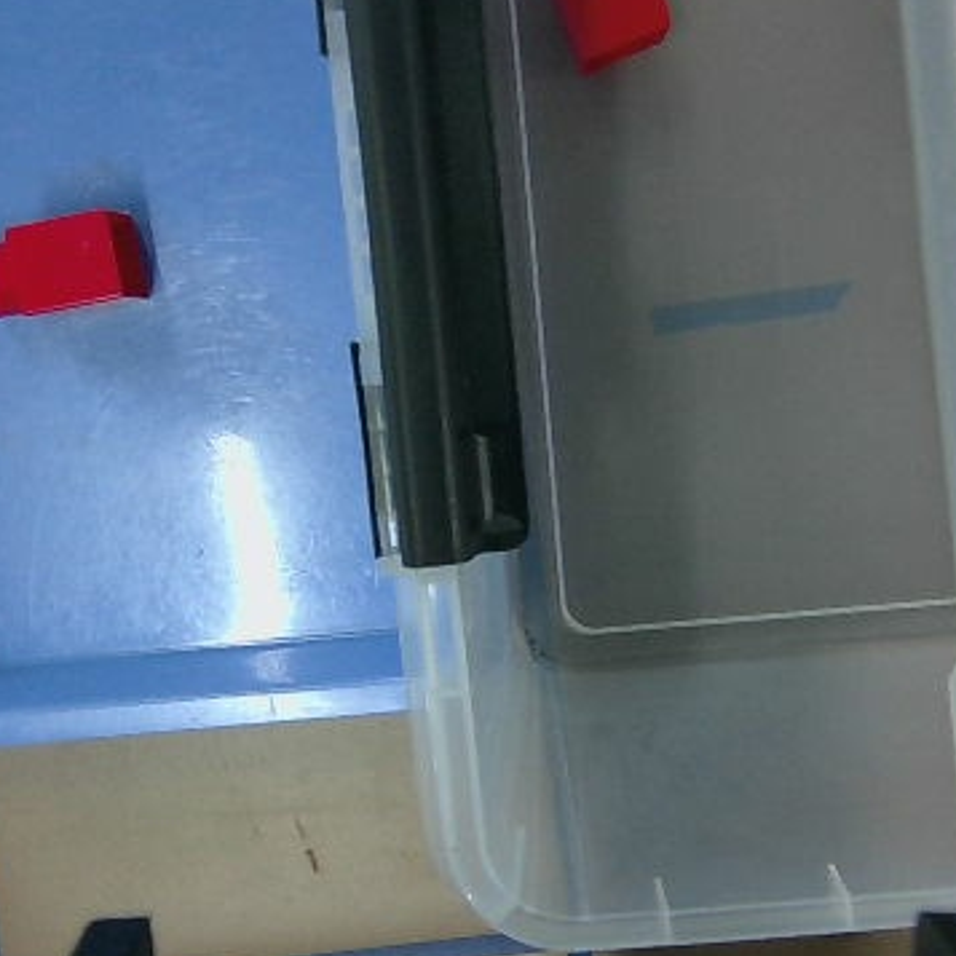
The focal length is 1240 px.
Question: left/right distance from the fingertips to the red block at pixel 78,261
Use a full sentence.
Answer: Laterally, the red block at pixel 78,261 lies away from the gripper tips by 14.2 centimeters left.

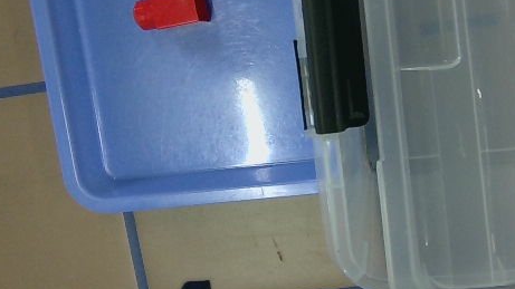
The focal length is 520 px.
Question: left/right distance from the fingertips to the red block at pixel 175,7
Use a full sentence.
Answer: Laterally, the red block at pixel 175,7 lies away from the gripper tips by 14.5 centimeters left.

